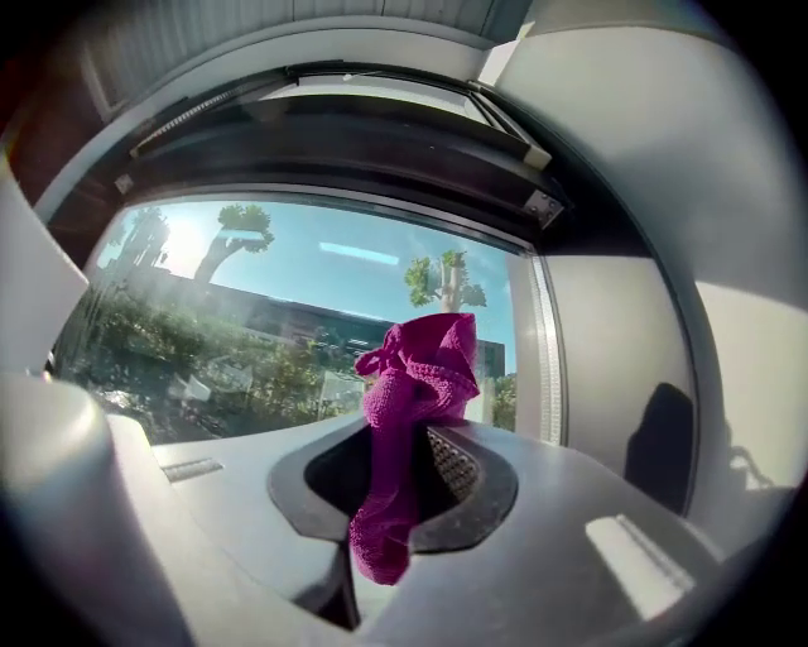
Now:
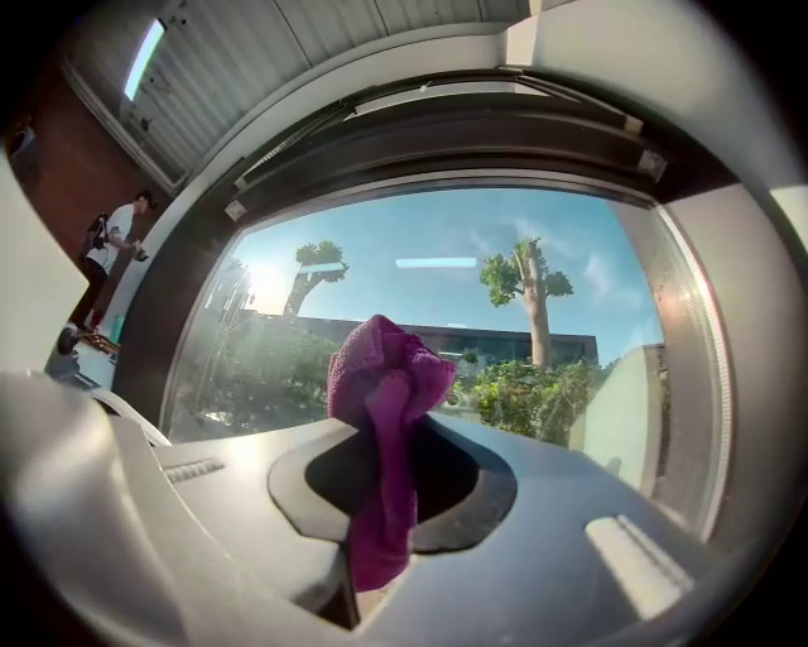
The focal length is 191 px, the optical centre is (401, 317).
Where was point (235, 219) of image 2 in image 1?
[123, 192]
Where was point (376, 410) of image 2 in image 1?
moved
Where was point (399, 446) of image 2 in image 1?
on the gripper
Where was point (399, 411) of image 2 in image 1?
moved
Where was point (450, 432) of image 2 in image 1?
on the gripper
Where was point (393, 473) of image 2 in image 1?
on the gripper
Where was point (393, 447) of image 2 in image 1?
on the gripper
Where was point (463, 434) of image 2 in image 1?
on the gripper
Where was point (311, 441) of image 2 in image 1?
on the gripper
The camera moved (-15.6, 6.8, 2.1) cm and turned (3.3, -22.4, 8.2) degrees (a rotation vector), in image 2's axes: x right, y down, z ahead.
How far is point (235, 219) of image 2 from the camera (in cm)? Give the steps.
Match in image 1: (123, 192)
Lens distortion: too large to triangulate
Depth ≈ 36.6 cm
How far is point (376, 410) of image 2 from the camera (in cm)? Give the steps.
Match in image 1: it moved, so can't triangulate
Depth ≈ 8.8 cm
